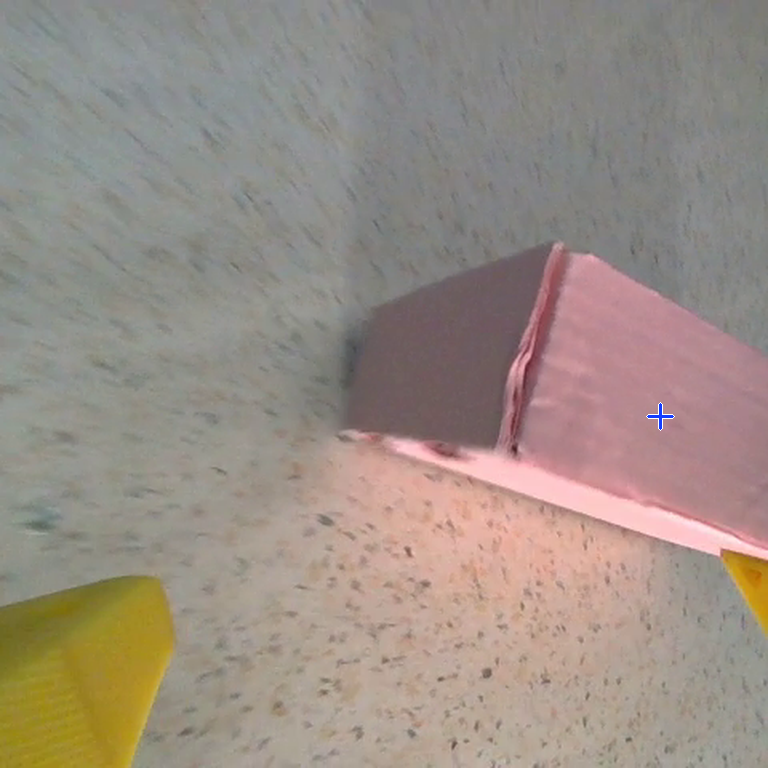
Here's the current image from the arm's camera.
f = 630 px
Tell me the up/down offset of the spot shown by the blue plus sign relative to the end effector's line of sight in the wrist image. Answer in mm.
up: 13 millimeters
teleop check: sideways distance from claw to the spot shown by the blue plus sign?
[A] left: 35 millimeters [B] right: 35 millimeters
[B] right: 35 millimeters
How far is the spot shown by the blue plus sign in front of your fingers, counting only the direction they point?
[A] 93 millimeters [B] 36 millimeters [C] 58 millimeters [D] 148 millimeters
[B] 36 millimeters
